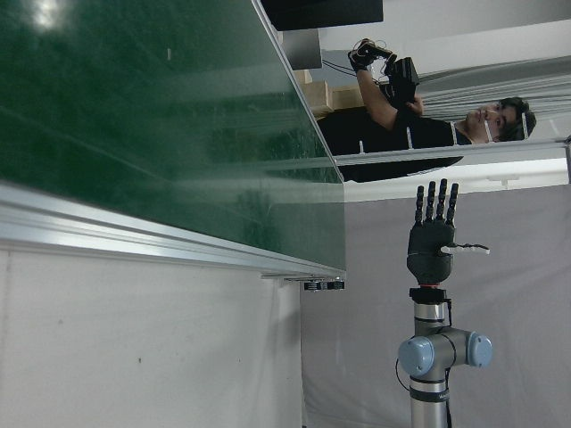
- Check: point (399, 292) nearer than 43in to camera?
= Nope.
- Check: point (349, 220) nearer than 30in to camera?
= Nope.
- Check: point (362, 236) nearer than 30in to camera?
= Nope.
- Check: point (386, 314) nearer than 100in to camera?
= Yep.
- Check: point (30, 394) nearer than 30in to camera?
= Yep.
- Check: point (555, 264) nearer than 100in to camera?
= Yep.
